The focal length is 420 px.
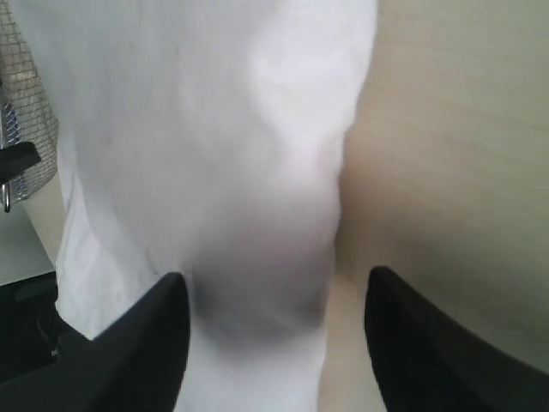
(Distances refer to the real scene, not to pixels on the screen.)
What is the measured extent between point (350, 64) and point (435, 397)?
75 millimetres

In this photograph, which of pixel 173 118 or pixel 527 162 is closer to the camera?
pixel 527 162

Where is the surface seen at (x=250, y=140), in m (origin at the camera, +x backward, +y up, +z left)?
(-0.108, 0.012, 0.006)

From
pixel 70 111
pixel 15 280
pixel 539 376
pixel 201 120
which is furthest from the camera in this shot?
pixel 15 280

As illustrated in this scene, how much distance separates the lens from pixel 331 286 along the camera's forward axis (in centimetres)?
15.2

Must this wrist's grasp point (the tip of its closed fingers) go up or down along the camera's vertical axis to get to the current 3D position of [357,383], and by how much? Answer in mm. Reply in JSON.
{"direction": "down", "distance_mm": 37}

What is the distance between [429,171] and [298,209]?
0.121 ft

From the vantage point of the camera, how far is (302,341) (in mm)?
133

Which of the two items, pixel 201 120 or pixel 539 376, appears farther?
pixel 201 120

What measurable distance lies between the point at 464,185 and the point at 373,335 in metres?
0.044

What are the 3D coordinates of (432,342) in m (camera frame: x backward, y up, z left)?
(-0.079, -0.029, -0.030)

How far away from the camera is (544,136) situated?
0.301 feet

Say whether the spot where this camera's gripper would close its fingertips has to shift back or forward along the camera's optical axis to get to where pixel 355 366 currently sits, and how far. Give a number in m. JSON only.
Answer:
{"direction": "forward", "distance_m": 0.029}

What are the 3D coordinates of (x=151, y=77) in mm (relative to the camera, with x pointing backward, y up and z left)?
(-144, 37, 41)

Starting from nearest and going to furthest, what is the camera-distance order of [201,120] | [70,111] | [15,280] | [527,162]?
[527,162] < [201,120] < [70,111] < [15,280]

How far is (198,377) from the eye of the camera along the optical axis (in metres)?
0.148

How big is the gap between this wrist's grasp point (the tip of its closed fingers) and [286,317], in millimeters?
11

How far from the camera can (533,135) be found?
0.307 ft

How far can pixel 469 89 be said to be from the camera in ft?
0.338

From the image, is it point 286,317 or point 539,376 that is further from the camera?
point 286,317

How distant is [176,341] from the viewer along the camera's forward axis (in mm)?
106

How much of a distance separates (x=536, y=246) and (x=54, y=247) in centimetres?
64.2

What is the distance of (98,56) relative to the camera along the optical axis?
17.9 centimetres

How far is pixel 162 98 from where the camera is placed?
139 millimetres

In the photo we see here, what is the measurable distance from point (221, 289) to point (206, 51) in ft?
0.228

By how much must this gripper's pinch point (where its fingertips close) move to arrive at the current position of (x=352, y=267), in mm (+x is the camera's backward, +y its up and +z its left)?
(-23, 5, -27)

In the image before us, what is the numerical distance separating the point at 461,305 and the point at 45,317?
1.149 metres
